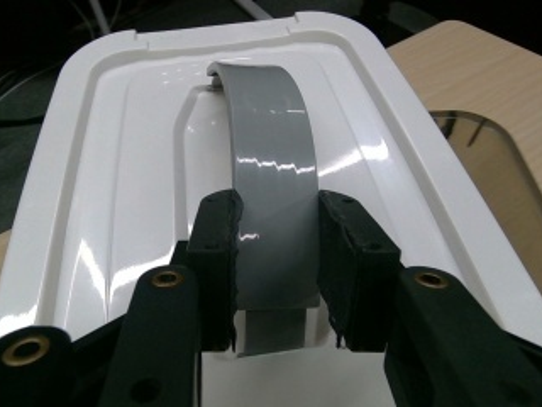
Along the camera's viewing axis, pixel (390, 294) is 3 inches out.
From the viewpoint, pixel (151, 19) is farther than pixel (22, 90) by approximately 13 inches.
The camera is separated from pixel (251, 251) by 4 inches.
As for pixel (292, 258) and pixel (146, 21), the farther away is pixel (146, 21).
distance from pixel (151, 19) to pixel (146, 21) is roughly 1 inch
